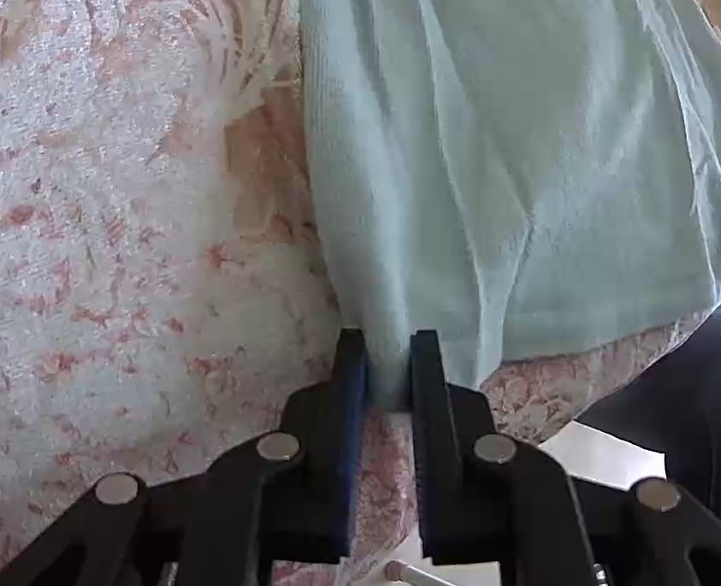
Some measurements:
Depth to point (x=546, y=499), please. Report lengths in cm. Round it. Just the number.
7
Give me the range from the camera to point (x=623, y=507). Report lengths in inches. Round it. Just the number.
3
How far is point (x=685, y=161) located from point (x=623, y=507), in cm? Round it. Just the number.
22
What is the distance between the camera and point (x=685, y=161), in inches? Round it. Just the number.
9
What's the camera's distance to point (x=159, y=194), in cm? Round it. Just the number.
11
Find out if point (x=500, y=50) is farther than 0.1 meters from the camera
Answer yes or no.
yes
